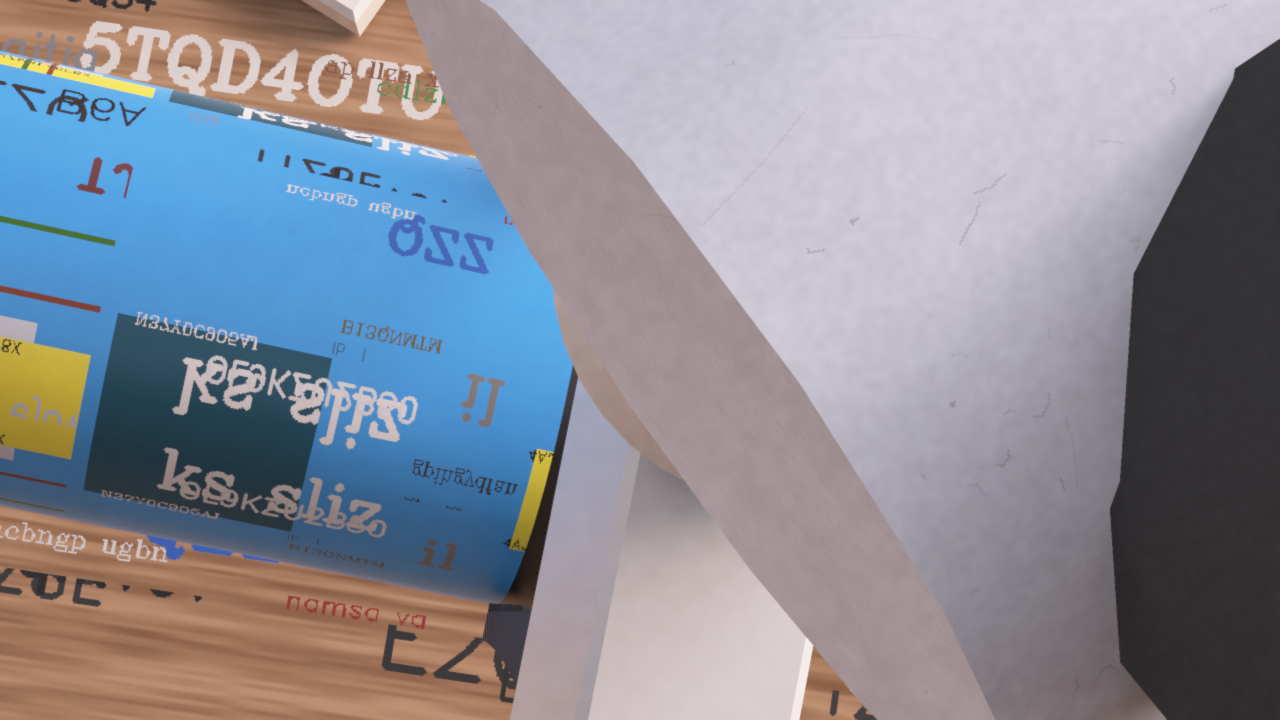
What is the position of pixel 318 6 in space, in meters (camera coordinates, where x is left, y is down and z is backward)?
(0.085, -0.093, -0.722)

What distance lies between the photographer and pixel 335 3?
714 mm

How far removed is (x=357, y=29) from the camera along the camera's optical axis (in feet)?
2.359

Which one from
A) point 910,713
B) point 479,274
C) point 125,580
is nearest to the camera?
point 910,713

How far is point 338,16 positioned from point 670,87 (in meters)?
0.576

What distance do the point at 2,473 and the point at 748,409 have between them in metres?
0.302

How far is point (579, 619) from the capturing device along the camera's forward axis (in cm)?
30.5

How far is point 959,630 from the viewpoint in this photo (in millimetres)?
154

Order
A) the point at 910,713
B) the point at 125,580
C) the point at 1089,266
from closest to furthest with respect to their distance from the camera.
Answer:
the point at 1089,266, the point at 910,713, the point at 125,580

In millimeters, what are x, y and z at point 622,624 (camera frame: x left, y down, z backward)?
(2, 28, -294)

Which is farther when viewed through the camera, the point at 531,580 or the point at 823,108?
the point at 531,580

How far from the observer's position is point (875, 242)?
0.493ft

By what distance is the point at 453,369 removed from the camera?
44.4 centimetres

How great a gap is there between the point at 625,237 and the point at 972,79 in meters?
0.027

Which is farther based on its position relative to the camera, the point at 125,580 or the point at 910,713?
the point at 125,580

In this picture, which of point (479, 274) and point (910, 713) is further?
point (479, 274)

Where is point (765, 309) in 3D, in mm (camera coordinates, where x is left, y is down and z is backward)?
(-7, -3, -149)

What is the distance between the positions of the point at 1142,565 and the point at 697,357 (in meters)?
0.034

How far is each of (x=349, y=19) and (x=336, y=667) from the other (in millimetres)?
169

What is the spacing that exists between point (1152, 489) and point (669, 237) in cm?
3.1

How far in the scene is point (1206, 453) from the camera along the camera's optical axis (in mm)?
148

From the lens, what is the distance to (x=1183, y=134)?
0.152m

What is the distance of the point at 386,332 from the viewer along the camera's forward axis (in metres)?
0.442
